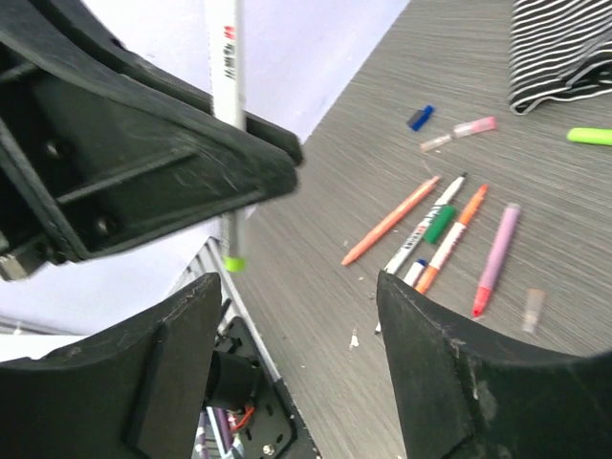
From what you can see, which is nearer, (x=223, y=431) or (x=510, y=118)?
(x=510, y=118)

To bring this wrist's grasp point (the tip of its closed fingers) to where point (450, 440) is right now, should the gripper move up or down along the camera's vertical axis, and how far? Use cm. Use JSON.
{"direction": "down", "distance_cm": 2.4}

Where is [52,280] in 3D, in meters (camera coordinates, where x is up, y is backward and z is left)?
(-0.077, -0.616, 0.412)

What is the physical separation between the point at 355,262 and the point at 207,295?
0.321 meters

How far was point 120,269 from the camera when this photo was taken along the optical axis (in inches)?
25.88

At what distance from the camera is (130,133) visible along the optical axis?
4.76 inches

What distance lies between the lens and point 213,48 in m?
0.116

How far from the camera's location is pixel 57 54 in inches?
4.22

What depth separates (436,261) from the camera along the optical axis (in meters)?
0.356

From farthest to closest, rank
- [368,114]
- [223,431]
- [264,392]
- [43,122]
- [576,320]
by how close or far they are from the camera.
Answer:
1. [368,114]
2. [223,431]
3. [264,392]
4. [576,320]
5. [43,122]

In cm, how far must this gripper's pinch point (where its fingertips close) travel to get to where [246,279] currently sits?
43.3

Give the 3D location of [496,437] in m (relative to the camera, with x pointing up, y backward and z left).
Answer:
(-0.034, -0.062, -0.033)

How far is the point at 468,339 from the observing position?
79mm

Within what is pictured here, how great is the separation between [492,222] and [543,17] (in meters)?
0.230

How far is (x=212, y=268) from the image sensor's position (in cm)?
65.3

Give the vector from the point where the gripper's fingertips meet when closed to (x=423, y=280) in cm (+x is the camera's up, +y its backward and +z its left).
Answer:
(-2.7, -20.9, -11.9)

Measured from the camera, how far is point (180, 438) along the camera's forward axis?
101 mm

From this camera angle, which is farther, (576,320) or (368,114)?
(368,114)

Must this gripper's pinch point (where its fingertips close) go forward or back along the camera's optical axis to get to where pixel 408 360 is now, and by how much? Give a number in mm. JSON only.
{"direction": "back", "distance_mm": 45}

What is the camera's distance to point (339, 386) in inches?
15.04

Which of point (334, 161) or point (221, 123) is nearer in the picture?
point (221, 123)

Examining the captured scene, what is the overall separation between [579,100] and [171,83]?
36.1 centimetres

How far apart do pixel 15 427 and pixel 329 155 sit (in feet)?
1.744

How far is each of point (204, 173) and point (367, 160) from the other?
15.51 inches

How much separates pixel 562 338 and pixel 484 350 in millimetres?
257

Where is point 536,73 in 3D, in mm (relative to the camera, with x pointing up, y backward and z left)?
(152, -352, -224)

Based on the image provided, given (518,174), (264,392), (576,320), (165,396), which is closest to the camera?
(165,396)
